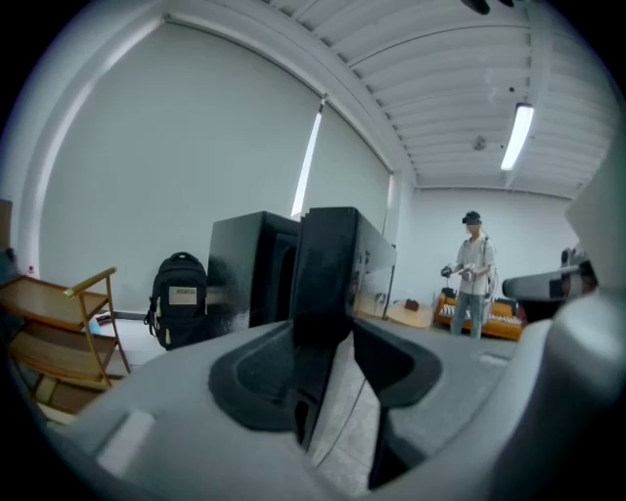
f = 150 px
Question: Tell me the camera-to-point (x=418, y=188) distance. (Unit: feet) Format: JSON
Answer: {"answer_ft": 9.3}

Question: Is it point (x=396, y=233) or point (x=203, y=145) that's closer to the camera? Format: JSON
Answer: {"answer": "point (x=203, y=145)"}

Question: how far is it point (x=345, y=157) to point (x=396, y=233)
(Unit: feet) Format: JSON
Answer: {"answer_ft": 4.7}

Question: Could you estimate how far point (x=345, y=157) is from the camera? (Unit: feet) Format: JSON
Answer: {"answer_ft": 4.8}

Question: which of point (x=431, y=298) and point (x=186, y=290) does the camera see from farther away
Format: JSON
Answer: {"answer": "point (x=431, y=298)"}

